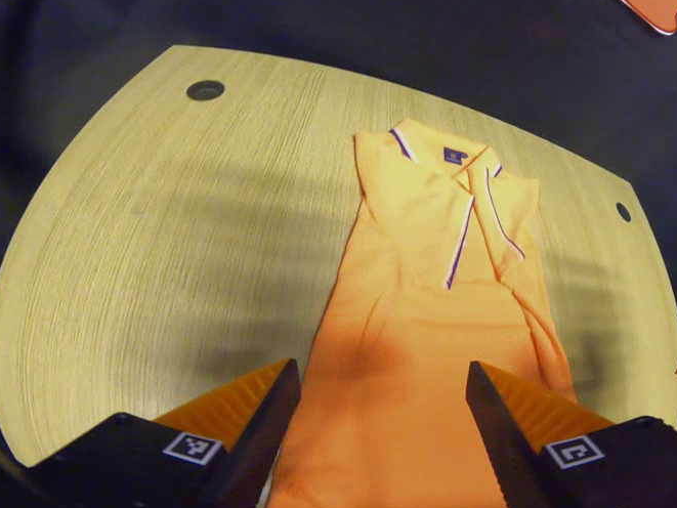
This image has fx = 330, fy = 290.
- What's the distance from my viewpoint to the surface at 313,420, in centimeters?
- approximately 24.5 cm
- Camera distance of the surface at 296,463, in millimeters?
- approximately 222 mm
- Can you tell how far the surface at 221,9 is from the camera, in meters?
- approximately 0.382 m
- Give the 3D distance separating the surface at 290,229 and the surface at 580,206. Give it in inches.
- approximately 20.3 in
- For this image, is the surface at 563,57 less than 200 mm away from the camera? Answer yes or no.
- no
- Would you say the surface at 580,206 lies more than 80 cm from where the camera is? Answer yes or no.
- no
